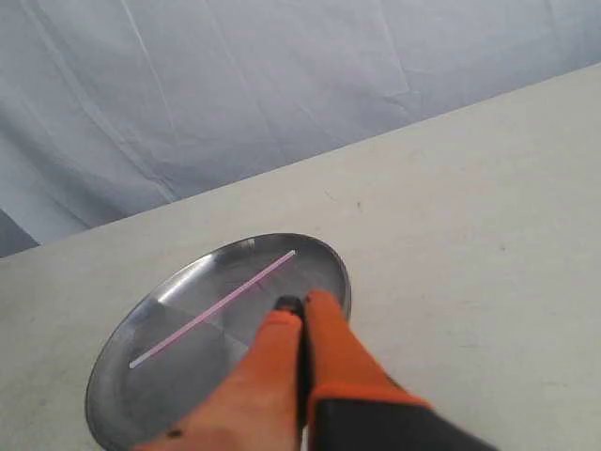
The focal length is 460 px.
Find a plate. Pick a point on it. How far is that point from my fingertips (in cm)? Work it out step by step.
Where the fingertips would meet: at (305, 336), depth ≈ 12.0 cm
Plate: at (132, 404), depth ≈ 40.4 cm
Forward = object depth − fingertip depth = 40.4 − 12.0 = 28.4 cm
Right of the fingertips ≈ -14.5 cm
Down from the fingertips ≈ 13.8 cm
Straight-line distance = √(forward² + right² + down²) = √(28.4² + (-14.5)² + 13.8²) = 34.7 cm
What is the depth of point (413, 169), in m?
0.552
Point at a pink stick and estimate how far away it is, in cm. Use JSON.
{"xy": [218, 305], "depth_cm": 47.2}
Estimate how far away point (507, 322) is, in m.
0.327
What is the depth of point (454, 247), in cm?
41.3
